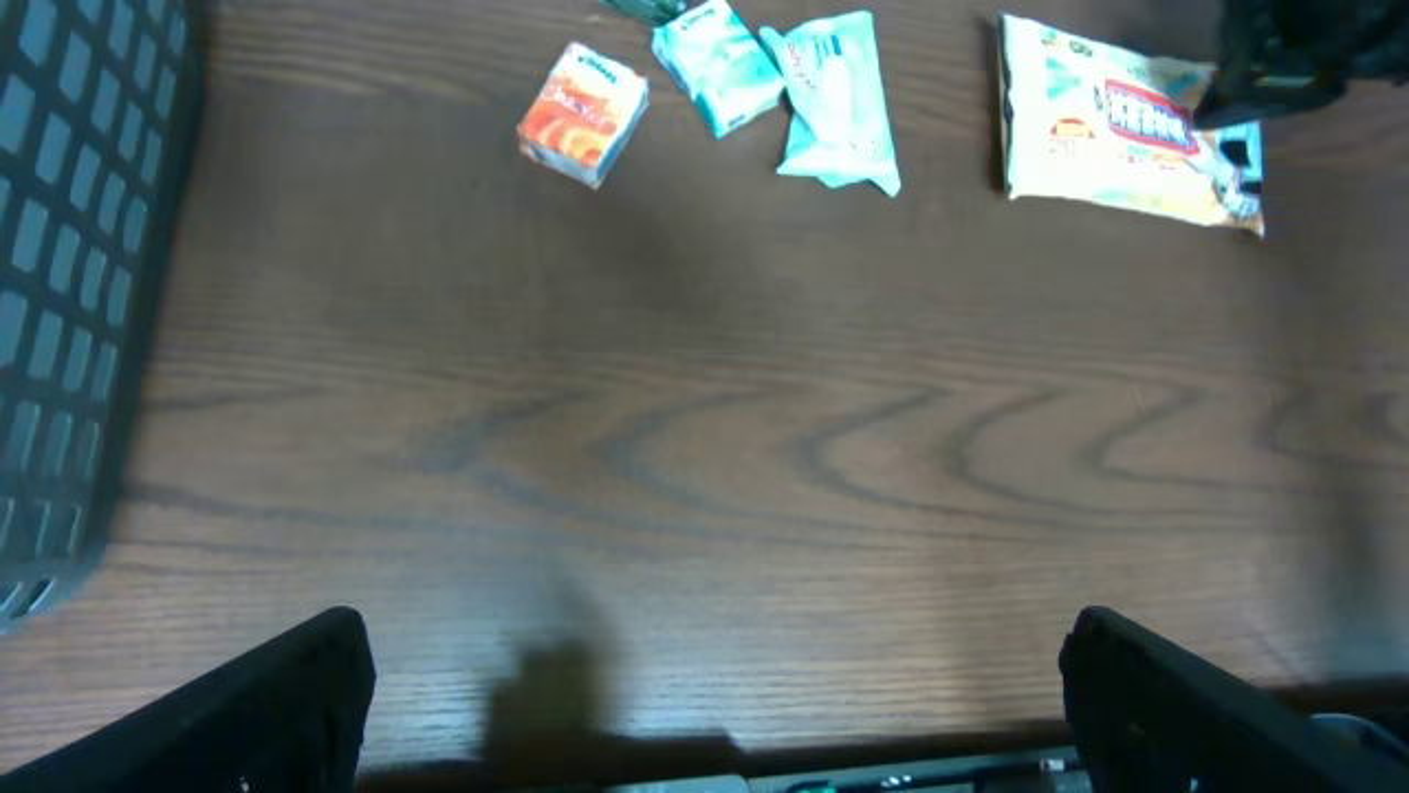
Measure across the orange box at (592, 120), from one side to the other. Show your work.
True span ~ 5.6 cm
Edge pixels: (542, 90), (627, 141)
Apparent span = sqrt((627 - 542)**2 + (141 - 90)**2) = 99 px
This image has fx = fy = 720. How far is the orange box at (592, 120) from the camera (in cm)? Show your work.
Depth = focal length * true span / apparent span = 720 * 5.6 / 99 = 40.7 cm
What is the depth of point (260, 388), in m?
0.380
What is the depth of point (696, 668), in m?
0.391
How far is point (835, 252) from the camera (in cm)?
45.9
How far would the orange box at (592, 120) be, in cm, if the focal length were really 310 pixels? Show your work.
Depth = focal length * true span / apparent span = 310 * 5.6 / 99 = 17.5 cm
